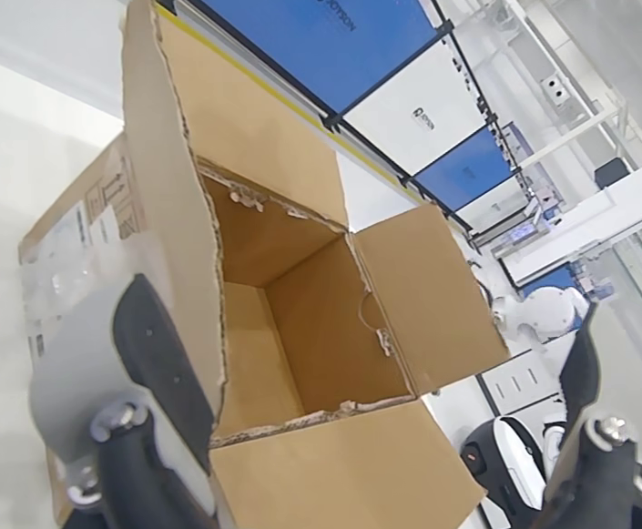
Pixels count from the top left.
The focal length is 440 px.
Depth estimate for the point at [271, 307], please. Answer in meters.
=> 0.62 meters
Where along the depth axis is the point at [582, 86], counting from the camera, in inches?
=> 228 inches
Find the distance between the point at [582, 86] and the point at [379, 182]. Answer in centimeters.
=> 423 centimeters
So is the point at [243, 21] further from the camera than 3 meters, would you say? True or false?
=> False
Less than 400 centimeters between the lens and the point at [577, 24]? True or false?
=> False
